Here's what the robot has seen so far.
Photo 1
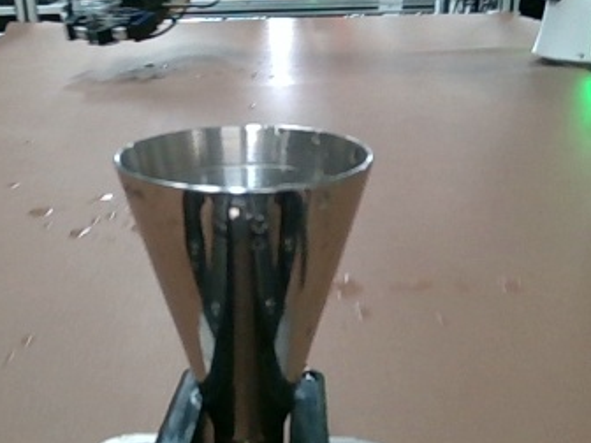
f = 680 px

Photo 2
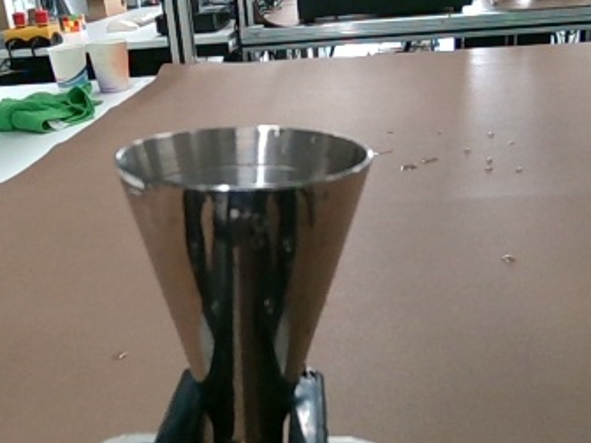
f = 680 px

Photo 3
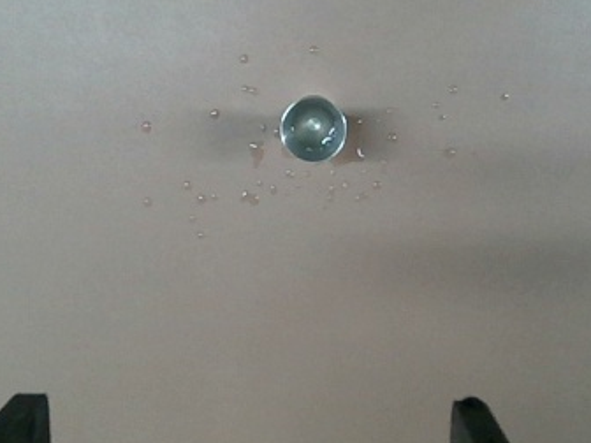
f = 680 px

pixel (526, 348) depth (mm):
649
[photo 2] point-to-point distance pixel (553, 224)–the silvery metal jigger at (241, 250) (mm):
441
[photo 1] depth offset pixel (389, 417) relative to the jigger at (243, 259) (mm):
181
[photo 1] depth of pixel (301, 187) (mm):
111
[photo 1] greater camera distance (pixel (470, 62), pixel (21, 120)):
pixel (470, 62)
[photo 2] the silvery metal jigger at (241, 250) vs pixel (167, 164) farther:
pixel (167, 164)
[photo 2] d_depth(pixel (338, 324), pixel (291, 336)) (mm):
274
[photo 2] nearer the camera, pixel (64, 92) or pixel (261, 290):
pixel (261, 290)
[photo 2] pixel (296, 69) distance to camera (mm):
1203
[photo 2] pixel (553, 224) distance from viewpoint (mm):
506
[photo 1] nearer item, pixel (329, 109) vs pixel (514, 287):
pixel (514, 287)
